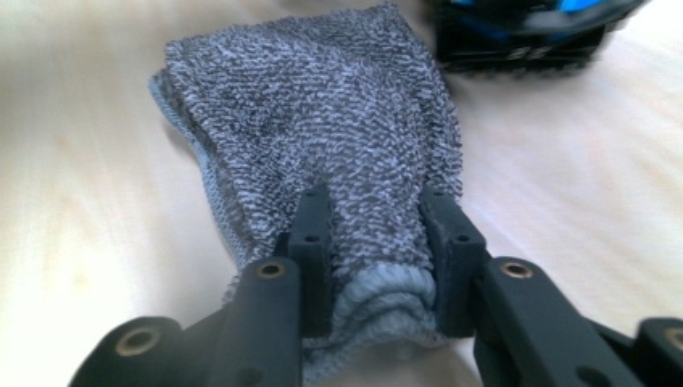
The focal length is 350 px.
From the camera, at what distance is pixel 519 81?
0.482 feet

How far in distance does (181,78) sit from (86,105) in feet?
0.352

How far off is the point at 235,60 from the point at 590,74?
0.141 meters

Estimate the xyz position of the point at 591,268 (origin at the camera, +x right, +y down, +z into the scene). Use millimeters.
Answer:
(75, 22, 104)

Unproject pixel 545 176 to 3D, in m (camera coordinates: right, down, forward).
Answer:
(0.071, -0.006, 0.122)

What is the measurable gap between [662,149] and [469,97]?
0.223ft

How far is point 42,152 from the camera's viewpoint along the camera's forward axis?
174 mm

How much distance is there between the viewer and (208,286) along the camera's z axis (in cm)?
12.1

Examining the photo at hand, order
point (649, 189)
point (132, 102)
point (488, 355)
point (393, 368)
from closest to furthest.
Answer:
1. point (488, 355)
2. point (393, 368)
3. point (649, 189)
4. point (132, 102)

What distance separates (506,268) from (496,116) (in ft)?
0.292

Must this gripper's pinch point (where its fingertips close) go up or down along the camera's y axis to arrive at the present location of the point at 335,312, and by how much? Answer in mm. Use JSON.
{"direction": "down", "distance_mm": 19}

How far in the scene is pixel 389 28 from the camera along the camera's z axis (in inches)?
5.45

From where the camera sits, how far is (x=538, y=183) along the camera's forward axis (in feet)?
0.397

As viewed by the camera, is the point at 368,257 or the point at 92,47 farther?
the point at 92,47

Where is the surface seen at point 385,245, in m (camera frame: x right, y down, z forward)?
(0.010, 0.012, 0.079)

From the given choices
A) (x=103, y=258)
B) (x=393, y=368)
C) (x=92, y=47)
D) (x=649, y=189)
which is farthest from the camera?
(x=92, y=47)

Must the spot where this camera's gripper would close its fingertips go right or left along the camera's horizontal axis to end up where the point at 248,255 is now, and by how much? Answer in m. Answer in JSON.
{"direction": "left", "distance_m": 0.033}

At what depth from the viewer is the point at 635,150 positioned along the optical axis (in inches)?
4.78

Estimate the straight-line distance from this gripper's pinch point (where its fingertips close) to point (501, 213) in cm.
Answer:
4.6

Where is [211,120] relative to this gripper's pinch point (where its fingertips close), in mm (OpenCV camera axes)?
(-50, -30, 0)

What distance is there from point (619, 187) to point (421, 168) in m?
0.072

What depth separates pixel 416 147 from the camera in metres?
0.100

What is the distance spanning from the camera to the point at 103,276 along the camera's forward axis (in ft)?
0.428

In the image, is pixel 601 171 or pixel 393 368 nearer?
pixel 393 368

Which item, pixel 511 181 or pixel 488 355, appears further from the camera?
pixel 511 181

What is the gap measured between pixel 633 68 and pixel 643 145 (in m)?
0.041

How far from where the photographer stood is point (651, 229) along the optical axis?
107mm
